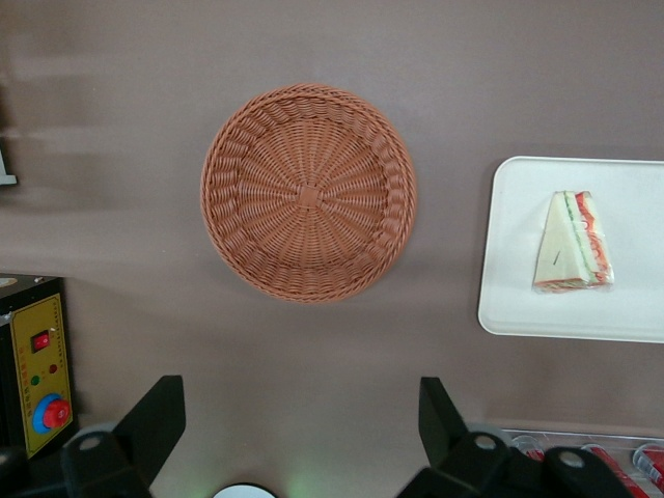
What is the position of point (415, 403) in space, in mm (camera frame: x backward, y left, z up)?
(-655, -132, -242)

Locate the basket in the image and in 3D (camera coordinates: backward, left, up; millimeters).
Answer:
(308, 193), at (-579, 38, 88)

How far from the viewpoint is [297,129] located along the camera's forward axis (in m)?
0.563

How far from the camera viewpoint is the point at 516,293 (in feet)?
1.988

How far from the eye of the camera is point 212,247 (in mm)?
622

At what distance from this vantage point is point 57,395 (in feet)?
2.095

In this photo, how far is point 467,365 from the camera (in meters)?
0.636

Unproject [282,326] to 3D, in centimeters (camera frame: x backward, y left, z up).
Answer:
(-64.1, 8.3, -11.4)

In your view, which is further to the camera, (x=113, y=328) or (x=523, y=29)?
(x=113, y=328)

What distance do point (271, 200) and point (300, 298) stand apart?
148 millimetres

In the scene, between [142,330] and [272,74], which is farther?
[142,330]

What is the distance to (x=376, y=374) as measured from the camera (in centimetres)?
64.8

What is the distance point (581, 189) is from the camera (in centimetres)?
57.1

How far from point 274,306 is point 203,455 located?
1.008 ft

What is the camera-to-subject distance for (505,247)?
593 millimetres

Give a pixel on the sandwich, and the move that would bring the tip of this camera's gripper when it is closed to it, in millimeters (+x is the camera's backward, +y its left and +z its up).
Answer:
(574, 243), offset (-355, -323, 67)

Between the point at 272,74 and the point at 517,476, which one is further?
the point at 272,74

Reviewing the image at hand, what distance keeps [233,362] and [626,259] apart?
2.039 ft

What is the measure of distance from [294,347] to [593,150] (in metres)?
0.527
